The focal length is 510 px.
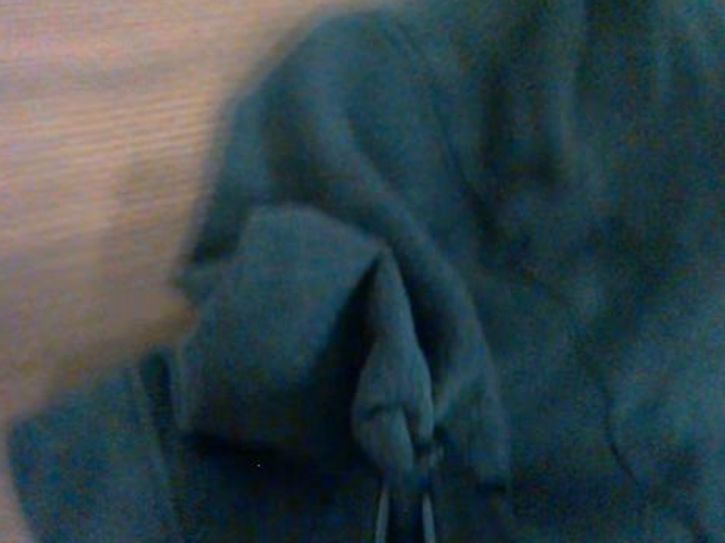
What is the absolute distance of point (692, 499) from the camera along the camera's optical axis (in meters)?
0.114

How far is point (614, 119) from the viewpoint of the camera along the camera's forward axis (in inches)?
5.51

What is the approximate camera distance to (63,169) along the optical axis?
0.124 m

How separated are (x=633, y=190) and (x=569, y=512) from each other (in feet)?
0.282

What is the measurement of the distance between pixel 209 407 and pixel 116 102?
0.078m

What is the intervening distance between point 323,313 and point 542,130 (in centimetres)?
7.8

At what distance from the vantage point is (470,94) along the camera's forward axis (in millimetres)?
137

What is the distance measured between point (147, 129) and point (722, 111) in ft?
0.530

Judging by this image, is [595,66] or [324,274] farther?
[595,66]

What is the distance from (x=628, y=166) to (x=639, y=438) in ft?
0.241

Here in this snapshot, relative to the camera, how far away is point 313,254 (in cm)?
11.7

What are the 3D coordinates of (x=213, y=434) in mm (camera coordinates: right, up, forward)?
(-30, -33, 107)

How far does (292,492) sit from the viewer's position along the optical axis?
0.342 feet

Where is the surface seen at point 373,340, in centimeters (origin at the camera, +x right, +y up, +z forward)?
(0.3, -1.5, 11.2)

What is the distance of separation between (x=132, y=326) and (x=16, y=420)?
0.027 meters

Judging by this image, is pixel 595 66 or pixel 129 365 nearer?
pixel 129 365

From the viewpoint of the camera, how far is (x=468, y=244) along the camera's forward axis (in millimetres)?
126

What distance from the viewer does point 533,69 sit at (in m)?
0.140

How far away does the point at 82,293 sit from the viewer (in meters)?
0.118

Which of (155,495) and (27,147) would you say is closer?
(155,495)

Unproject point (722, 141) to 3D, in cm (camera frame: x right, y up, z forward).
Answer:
(10.7, 3.9, 14.0)
